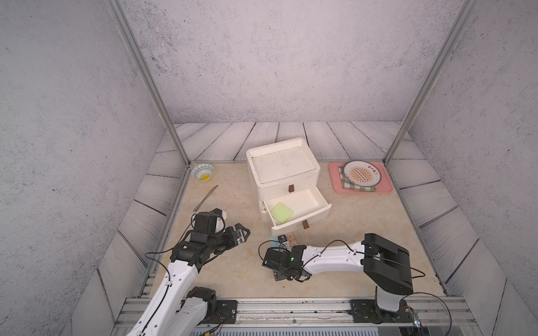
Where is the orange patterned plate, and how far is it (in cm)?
(363, 173), 116.0 cm
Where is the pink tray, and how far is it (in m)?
(385, 185), 1.112 m
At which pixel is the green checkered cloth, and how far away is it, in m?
(346, 184), 1.104 m
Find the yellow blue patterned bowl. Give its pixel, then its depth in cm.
(202, 172), 117.0 cm
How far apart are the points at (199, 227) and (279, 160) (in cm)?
44.8
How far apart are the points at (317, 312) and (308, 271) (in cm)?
29.8
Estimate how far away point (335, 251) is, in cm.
53.0
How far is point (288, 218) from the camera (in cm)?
90.0
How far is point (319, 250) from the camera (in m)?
0.564
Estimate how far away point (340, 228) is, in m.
0.963
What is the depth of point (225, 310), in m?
0.743
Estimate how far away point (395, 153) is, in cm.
119.9
